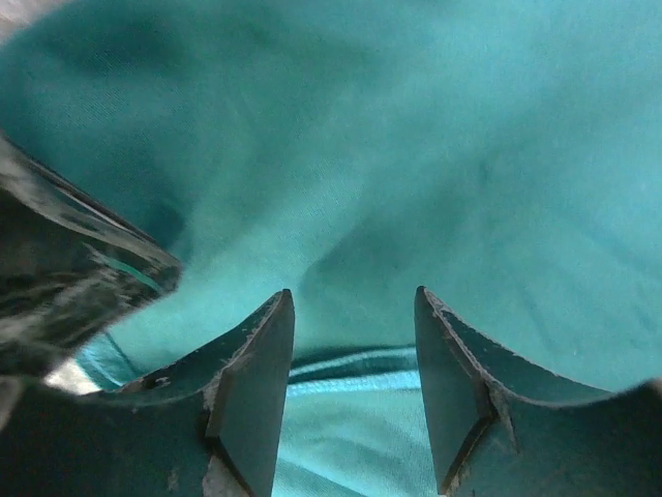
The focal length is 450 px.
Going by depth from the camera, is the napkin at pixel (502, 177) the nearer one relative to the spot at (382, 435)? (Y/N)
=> Y
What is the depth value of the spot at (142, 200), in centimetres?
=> Close to 15.9 cm.
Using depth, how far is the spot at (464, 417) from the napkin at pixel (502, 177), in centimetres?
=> The distance is about 10.5 cm.
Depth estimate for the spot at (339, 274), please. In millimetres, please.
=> 166 mm.
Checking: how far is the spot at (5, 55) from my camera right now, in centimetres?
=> It's roughly 14.9 cm from the lens.
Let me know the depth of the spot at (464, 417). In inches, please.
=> The depth is 3.0 in.
